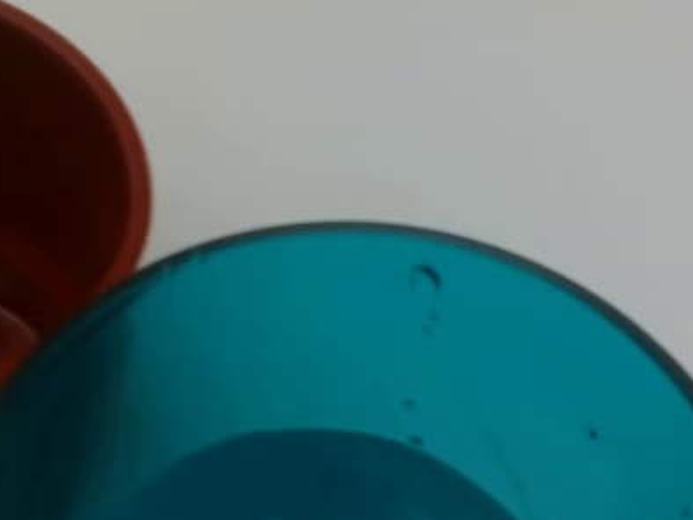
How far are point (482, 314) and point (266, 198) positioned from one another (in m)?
0.173

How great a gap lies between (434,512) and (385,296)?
39 millimetres

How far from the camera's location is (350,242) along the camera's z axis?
0.113 meters

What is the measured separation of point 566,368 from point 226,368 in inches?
1.51

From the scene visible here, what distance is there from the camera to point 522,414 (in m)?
0.124

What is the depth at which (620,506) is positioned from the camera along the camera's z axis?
11.6 cm

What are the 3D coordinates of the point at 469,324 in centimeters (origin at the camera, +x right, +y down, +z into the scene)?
(1.4, 0.7, 12.0)

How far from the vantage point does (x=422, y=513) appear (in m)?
0.144

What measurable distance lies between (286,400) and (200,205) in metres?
0.152

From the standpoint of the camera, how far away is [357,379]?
0.129 meters

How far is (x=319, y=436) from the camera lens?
13.7 centimetres

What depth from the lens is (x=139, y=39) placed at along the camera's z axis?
0.979 ft

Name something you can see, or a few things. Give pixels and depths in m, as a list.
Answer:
- teal cup (364, 494): 0.144 m

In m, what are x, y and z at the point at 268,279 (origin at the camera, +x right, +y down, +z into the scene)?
(-0.008, 0.002, 0.116)

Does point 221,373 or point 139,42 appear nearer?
point 221,373

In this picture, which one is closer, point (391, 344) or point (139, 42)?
point (391, 344)

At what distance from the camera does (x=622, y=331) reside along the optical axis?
109mm

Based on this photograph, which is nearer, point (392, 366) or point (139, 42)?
point (392, 366)
